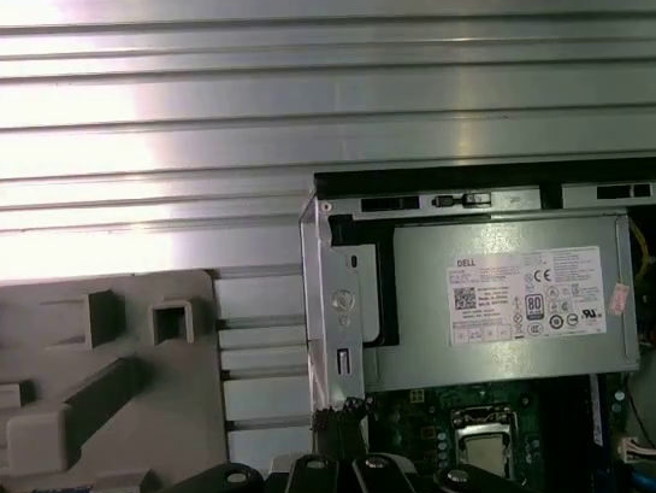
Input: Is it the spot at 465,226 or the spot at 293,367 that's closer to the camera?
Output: the spot at 465,226
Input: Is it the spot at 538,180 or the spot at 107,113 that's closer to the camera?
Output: the spot at 538,180
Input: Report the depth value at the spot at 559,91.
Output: 15.9 inches
